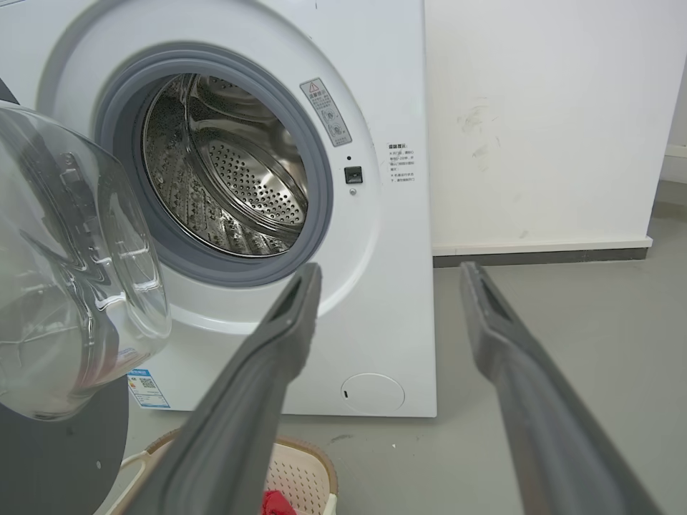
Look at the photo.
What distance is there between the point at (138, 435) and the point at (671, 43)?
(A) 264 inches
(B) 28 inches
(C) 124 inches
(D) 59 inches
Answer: D
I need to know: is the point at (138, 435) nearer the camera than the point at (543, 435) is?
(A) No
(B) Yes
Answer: A
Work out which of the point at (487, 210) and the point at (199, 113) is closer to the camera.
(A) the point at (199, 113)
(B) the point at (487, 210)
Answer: A
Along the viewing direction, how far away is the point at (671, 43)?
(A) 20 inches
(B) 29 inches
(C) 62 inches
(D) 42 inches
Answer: B
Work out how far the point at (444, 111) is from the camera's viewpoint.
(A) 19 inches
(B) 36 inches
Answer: B
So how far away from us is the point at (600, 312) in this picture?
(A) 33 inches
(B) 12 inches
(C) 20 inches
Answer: A
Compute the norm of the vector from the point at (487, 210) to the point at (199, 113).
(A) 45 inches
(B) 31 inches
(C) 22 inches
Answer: B
